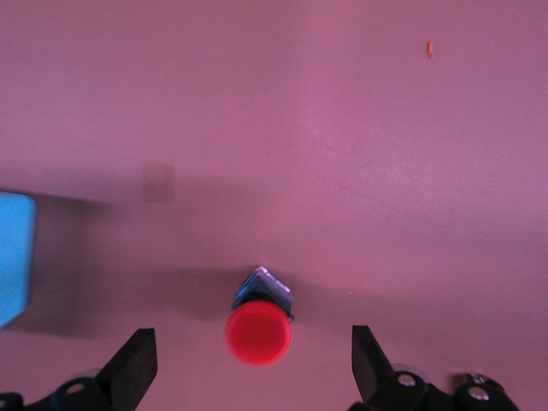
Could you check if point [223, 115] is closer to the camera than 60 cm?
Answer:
yes
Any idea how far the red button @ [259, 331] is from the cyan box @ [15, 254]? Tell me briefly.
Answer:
~18.3 cm
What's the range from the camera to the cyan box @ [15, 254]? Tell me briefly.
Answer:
I'd say 23.1 cm.
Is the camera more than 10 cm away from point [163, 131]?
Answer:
yes
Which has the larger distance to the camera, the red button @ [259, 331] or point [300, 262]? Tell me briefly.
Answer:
Point [300, 262] is further away.
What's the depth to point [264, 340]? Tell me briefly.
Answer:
Roughly 18.9 cm from the viewpoint.
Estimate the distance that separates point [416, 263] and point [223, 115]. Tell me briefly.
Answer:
Close to 19.2 cm.
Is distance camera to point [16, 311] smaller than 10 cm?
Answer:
no
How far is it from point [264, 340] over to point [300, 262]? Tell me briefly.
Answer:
Close to 8.5 cm.
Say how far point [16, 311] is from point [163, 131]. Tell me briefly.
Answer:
Just about 17.1 cm.
